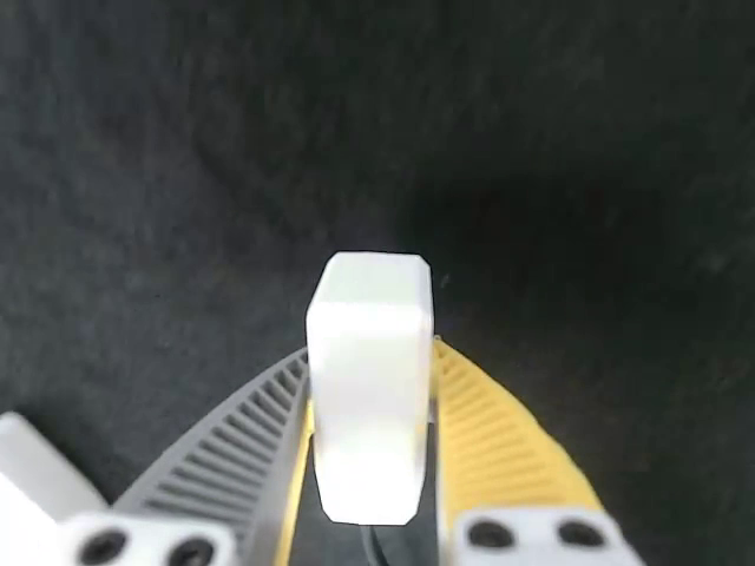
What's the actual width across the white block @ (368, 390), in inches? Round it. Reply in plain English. The true width of the white block @ (368, 390) is 1in.
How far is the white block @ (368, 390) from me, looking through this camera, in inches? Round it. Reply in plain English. From the viewpoint of this photo, the white block @ (368, 390) is 4in away.
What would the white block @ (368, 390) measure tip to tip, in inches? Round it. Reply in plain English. In the real world, the longest dimension of the white block @ (368, 390) is about 2in.
